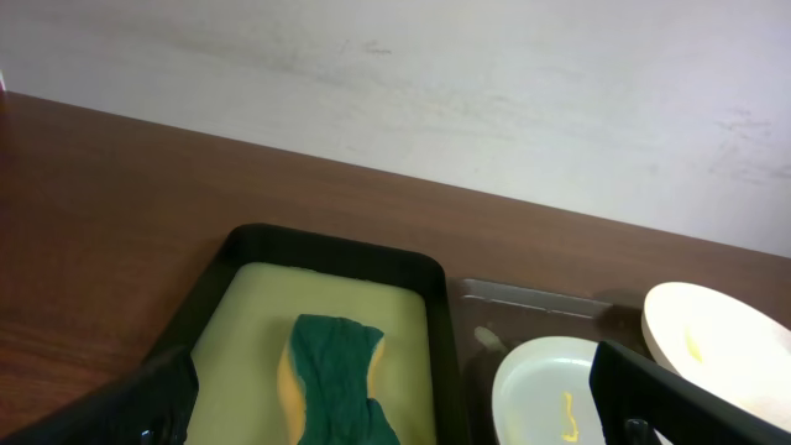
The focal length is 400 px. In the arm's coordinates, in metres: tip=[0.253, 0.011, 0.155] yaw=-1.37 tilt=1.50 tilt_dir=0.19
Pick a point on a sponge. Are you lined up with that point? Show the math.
Sponge: pixel (334, 350)
Spot straight below the gripper: below the image
Offset right in the image ≈ -0.011 m
Offset up in the image ≈ 0.125 m
Image right, in the arm's axes = (cos(yaw), sin(yaw)) = (cos(-1.37), sin(-1.37)) = (0.199, -0.980)
Image up, in the arm's axes = (-sin(yaw), cos(yaw)) = (0.980, 0.199)
Move = offset right · image right + offset up · image up = -0.011 · (0.199, -0.980) + 0.125 · (0.980, 0.199) = (0.120, 0.036) m
Target = tip + move = (0.253, 0.011) + (0.120, 0.036) = (0.373, 0.047) m
Length of the move = √(0.120² + 0.036²) = 0.125 m
Lined up (within 0.02 m)? 0.125 ≥ 0.02, so no
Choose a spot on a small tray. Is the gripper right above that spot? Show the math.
Small tray: pixel (507, 314)
Spot straight below the gripper: below the image
Offset right in the image ≈ 0.149 m
Offset up in the image ≈ 0.229 m
Image right, in the arm's axes = (cos(yaw), sin(yaw)) = (cos(-1.37), sin(-1.37)) = (0.199, -0.980)
Image up, in the arm's axes = (-sin(yaw), cos(yaw)) = (0.980, 0.199)
Move = offset right · image right + offset up · image up = 0.149 · (0.199, -0.980) + 0.229 · (0.980, 0.199) = (0.254, -0.100) m
Target = tip + move = (0.253, 0.011) + (0.254, -0.100) = (0.507, -0.089) m
Length of the move = √(0.254² + (-0.100)²) = 0.273 m
Lined up (within 0.02 m)? 0.273 ≥ 0.02, so no
